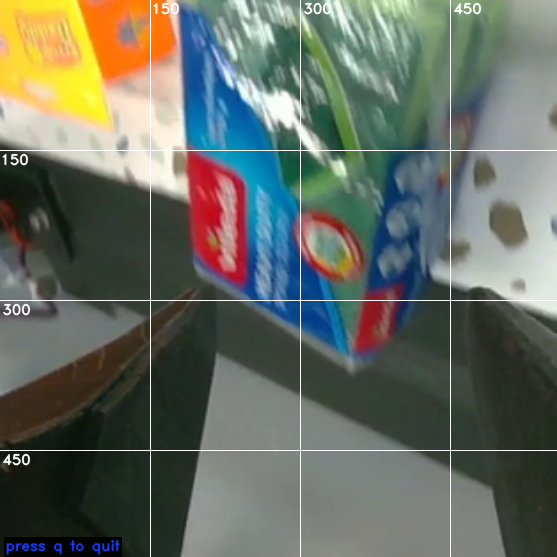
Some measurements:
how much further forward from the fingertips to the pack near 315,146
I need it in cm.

about 5.0 cm

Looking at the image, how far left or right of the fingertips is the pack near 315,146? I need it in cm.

left: 0.7 cm

